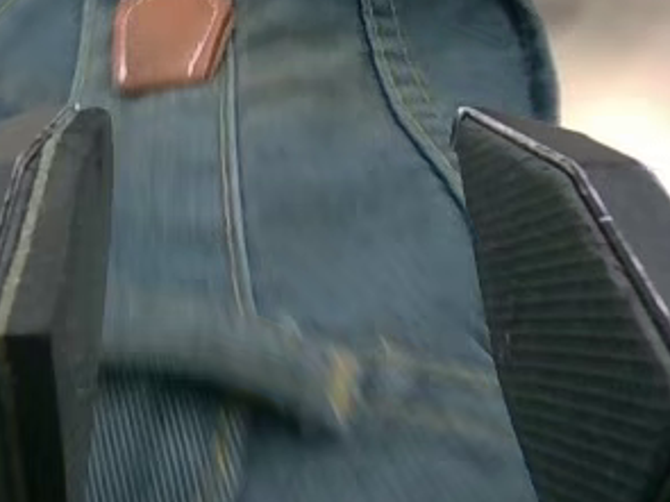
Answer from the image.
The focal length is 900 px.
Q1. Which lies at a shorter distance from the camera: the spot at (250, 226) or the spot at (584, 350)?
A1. The spot at (584, 350)

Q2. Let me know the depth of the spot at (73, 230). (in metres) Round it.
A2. ~0.07 metres

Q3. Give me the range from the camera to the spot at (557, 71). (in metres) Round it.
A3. ~0.25 metres

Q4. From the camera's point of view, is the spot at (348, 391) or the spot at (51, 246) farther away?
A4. The spot at (348, 391)

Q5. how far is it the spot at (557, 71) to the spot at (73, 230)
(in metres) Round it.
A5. ~0.21 metres

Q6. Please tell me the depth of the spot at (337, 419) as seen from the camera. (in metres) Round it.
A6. ~0.16 metres

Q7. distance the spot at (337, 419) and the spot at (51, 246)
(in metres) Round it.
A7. ~0.10 metres

